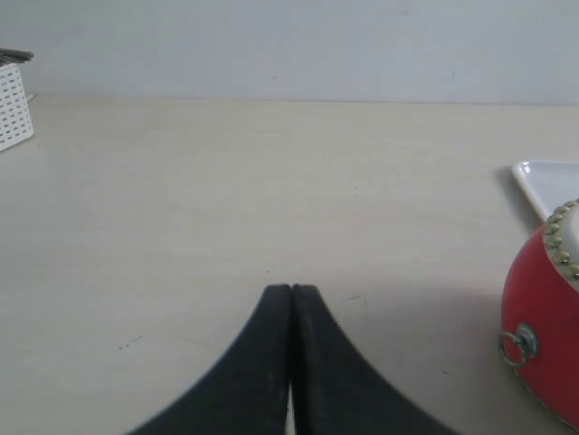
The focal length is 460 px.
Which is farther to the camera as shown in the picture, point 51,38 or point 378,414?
point 51,38

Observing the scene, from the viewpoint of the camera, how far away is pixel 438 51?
623mm

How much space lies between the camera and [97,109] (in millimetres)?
628

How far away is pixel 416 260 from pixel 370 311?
75mm

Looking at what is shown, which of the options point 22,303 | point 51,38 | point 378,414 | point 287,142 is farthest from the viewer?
point 51,38

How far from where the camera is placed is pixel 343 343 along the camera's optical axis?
0.09 meters

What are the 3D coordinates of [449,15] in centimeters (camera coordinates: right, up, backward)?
(20.9, 26.4, -59.3)

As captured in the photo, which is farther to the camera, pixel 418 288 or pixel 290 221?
pixel 290 221

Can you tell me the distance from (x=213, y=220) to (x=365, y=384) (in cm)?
37.1

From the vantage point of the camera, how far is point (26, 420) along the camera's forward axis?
0.923ft

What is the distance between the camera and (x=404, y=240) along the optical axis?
0.42 metres

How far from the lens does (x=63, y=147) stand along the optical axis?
541 millimetres

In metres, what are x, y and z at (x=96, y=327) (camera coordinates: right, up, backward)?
(-0.139, -0.079, -0.336)

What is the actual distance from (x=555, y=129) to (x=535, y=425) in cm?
45.2

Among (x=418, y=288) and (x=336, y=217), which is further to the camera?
(x=336, y=217)

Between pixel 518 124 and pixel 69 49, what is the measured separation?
619 mm

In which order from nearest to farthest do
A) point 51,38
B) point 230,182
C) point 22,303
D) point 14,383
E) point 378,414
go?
point 378,414
point 14,383
point 22,303
point 230,182
point 51,38

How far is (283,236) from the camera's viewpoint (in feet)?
1.38

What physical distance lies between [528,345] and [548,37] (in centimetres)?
51.1

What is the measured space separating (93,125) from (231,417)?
0.60m

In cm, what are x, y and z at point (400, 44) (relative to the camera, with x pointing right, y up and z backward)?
(15.1, 23.6, -61.6)

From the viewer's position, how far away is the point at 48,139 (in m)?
0.56

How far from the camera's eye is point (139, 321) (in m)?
0.34
